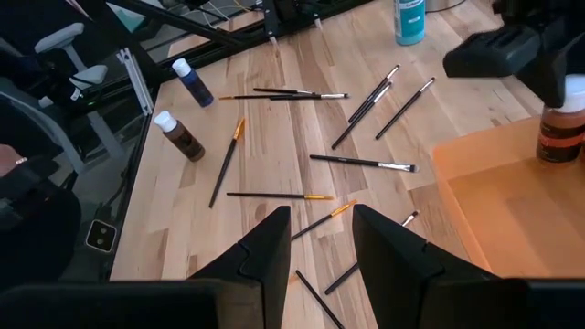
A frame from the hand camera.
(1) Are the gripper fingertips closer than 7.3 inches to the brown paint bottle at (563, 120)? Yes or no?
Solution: no
